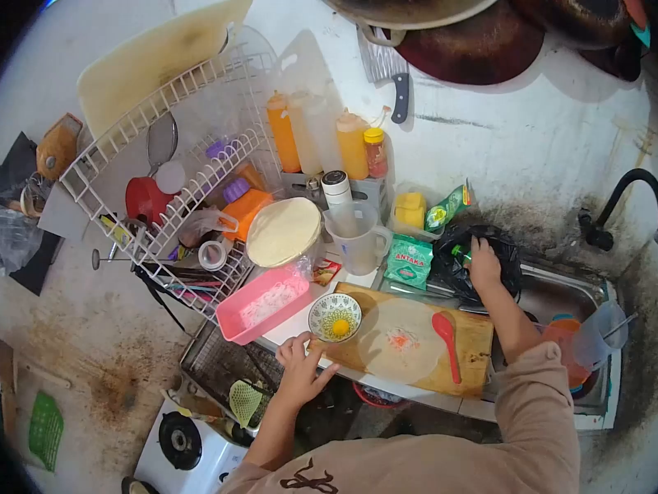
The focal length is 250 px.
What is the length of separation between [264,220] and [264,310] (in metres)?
0.235

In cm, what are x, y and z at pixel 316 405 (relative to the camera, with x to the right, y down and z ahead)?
(-8.3, 87.6, 120.8)

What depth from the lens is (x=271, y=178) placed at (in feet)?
2.622

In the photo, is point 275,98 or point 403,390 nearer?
point 403,390

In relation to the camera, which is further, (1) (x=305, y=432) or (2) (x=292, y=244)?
(1) (x=305, y=432)

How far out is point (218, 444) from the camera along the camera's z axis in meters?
0.544

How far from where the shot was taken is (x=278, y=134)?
612mm

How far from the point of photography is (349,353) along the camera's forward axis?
0.512 m

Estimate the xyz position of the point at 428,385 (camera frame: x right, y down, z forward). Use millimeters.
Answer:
(200, 285, 433)

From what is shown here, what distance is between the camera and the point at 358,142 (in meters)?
0.545

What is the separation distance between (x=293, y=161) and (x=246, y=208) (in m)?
0.225

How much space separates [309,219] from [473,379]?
517 millimetres

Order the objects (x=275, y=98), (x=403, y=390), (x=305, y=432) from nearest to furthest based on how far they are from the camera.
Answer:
1. (x=403, y=390)
2. (x=275, y=98)
3. (x=305, y=432)

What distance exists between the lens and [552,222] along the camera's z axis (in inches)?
17.81

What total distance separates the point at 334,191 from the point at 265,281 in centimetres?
31.6

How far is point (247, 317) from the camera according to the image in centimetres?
63.9

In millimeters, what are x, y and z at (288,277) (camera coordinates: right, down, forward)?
(-113, 83, 697)

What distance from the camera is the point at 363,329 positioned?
537 mm

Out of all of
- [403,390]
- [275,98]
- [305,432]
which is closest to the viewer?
[403,390]

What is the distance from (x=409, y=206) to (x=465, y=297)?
0.875ft

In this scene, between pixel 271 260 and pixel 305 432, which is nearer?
pixel 271 260

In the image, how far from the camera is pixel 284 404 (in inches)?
13.79

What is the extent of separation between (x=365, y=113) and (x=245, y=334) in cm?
60.5
